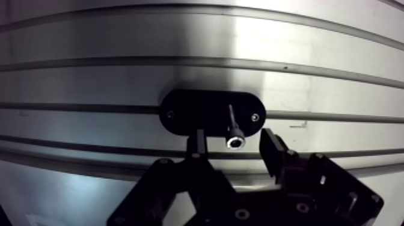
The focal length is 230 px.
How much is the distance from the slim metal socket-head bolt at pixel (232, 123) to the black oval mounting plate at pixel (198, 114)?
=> Around 3.7cm.
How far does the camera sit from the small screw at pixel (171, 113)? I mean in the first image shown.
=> Around 21.8cm.
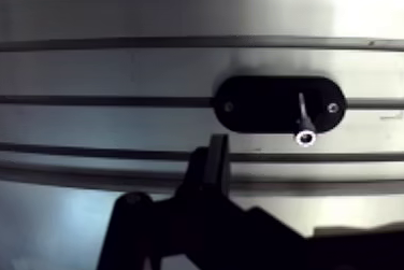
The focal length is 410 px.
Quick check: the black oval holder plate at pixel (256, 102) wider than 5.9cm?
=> No.
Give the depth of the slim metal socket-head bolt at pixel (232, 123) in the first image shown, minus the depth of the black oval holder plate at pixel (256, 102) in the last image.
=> -12.3cm.
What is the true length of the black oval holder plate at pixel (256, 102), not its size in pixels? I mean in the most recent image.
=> Around 10.4cm.
